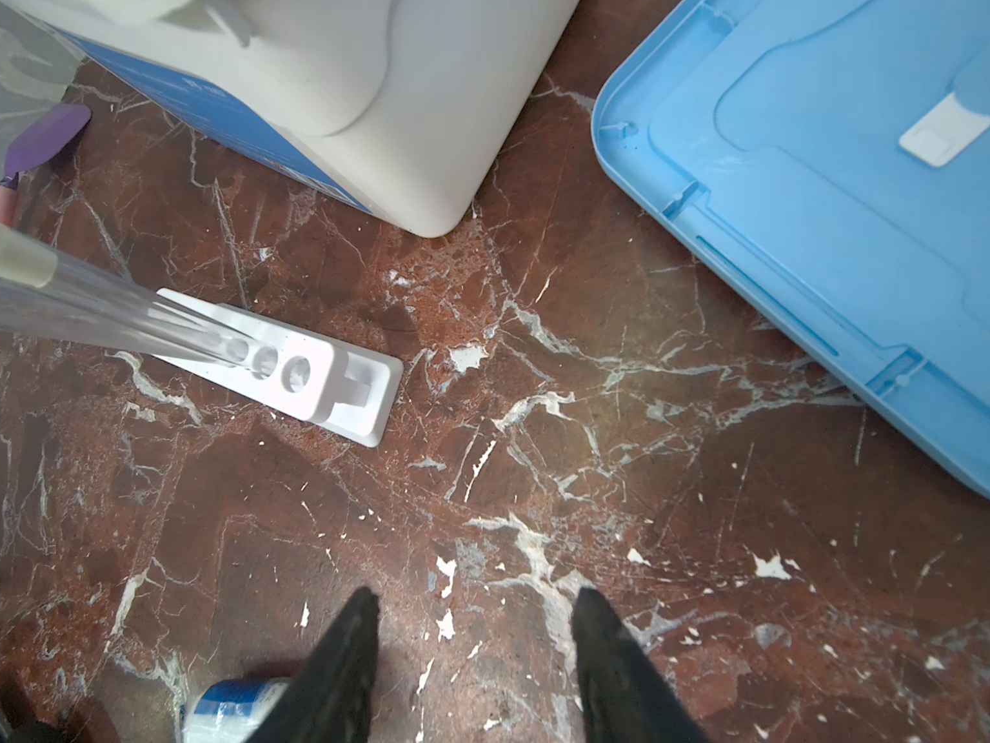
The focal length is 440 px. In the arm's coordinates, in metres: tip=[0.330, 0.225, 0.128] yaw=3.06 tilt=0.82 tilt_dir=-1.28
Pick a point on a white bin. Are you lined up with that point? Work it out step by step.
White bin: at (364, 77)
Spot straight below the gripper: (559, 546)
Error right in the picture ≈ -0.035 m
Error up in the picture ≈ 0.148 m
Picture right, in the arm's axes = (cos(yaw), sin(yaw)) = (cos(3.06), sin(3.06)) = (-0.997, 0.082)
Picture up, in the arm's axes = (-sin(yaw), cos(yaw)) = (-0.082, -0.997)
Move = error right × picture right + error up × picture up = -0.035 × (-0.997, 0.082) + 0.148 × (-0.082, -0.997) = (0.023, -0.150) m
Goal = tip + move = (0.330, 0.225) + (0.023, -0.150) = (0.353, 0.075) m
Distance to move = √(0.023² + (-0.150)²) = 0.152 m
Lined up (within 0.02 m)? 0.152 ≥ 0.02, so no
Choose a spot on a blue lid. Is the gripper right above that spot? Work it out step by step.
Blue lid: at (854, 125)
Spot straight below the gripper: (559, 546)
Error right in the picture ≈ 0.140 m
Error up in the picture ≈ 0.165 m
Picture right, in the arm's axes = (cos(yaw), sin(yaw)) = (cos(3.06), sin(3.06)) = (-0.997, 0.082)
Picture up, in the arm's axes = (-sin(yaw), cos(yaw)) = (-0.082, -0.997)
Move = error right × picture right + error up × picture up = 0.140 × (-0.997, 0.082) + 0.165 × (-0.082, -0.997) = (-0.153, -0.153) m
Goal = tip + move = (0.330, 0.225) + (-0.153, -0.153) = (0.177, 0.072) m
Distance to move = √((-0.153)² + (-0.153)²) = 0.216 m
Lined up (within 0.02 m)? 0.216 ≥ 0.02, so no
